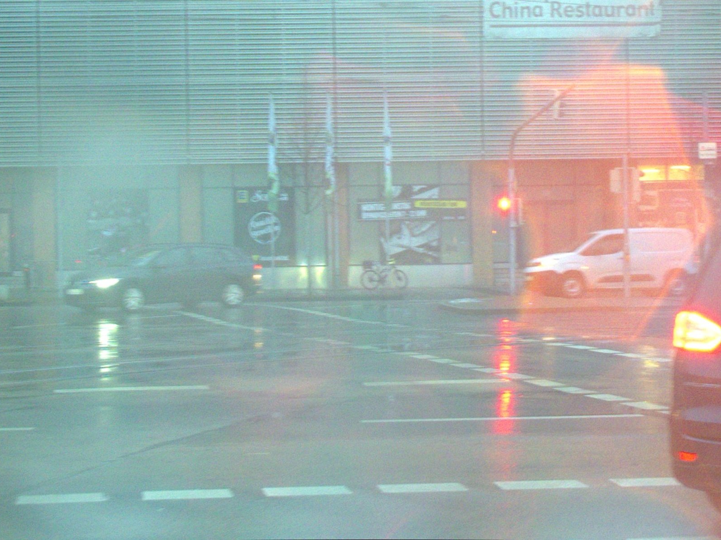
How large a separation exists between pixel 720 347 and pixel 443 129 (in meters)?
49.8

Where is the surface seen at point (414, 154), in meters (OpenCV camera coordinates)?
(1.98, -4.20, 56.21)

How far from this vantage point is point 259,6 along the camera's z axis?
56065 mm

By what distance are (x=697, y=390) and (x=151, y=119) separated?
5036 centimetres

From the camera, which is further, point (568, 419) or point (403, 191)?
point (403, 191)

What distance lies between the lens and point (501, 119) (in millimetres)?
56270

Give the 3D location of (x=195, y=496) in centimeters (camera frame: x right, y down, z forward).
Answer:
(-95, 129, 888)

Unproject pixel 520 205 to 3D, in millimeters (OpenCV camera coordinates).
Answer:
(5011, -1998, 48365)

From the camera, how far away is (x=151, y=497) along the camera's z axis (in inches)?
347

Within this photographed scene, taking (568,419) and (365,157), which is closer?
(568,419)

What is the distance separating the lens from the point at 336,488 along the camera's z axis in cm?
922

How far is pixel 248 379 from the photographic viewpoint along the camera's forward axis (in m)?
56.6

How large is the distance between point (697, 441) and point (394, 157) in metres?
49.6

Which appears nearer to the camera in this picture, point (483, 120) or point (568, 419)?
point (568, 419)

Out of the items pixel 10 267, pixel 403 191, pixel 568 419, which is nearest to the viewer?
pixel 568 419

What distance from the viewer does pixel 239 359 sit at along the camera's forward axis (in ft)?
186

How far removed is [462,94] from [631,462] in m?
50.1

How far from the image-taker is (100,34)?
56.1 metres

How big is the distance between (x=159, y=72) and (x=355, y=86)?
7.13 m

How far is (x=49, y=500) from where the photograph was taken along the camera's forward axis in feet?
28.7

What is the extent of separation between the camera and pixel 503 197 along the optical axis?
5684 centimetres

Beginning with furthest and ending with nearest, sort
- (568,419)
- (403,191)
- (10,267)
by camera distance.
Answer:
(10,267) → (403,191) → (568,419)

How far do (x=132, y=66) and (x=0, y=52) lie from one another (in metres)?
4.77
